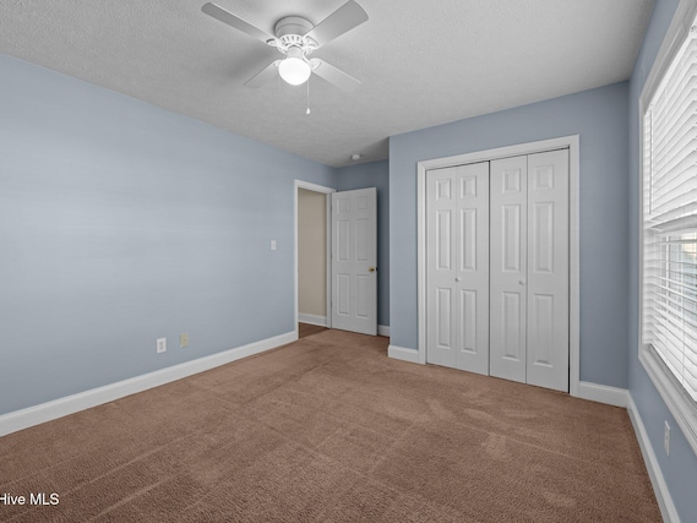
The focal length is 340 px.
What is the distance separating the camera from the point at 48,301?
240 centimetres

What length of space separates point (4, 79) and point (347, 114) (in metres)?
2.49

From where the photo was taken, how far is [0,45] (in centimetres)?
212

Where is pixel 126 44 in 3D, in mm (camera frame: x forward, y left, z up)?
(2124, 1395, 1362)

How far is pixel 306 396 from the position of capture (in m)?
2.85

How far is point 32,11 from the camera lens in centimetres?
182

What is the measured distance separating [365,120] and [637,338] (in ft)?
9.12

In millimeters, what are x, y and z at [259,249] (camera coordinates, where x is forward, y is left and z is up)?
(4058, 1066, 145)

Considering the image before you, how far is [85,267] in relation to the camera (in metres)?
2.59

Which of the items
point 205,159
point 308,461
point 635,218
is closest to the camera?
point 308,461

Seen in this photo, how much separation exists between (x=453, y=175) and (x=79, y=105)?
3.27m

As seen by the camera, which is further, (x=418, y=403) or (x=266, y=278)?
(x=266, y=278)

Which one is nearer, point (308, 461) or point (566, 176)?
point (308, 461)

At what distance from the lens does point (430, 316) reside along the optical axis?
3686 millimetres

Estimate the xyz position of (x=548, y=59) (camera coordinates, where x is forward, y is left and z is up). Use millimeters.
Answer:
(2371, -1350, 1369)

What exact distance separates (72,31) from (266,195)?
2306 millimetres

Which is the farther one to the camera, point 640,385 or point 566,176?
point 566,176

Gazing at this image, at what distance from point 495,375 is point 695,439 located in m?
2.22

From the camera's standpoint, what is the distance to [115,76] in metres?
2.51

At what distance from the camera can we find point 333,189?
5.28m

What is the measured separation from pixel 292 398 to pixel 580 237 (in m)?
2.69

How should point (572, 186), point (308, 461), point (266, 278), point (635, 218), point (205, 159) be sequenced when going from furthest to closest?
point (266, 278) > point (205, 159) > point (572, 186) > point (635, 218) > point (308, 461)

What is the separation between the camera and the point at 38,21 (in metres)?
1.90
